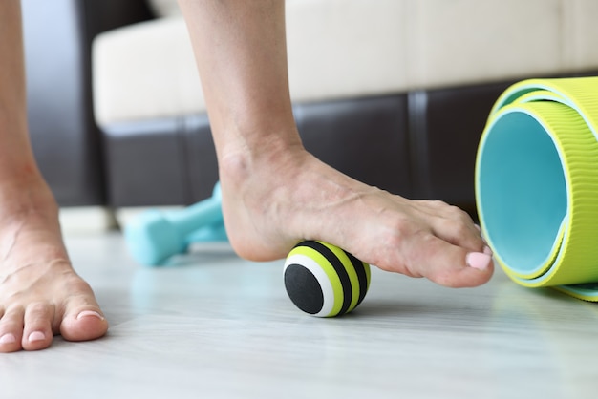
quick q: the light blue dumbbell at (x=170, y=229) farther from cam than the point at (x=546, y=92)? yes
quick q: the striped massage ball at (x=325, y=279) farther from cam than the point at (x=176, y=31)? no
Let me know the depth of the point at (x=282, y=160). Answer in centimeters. 85.1 cm
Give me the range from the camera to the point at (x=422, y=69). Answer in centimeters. 124.7 cm
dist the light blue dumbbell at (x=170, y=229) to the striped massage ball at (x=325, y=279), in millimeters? 443 mm
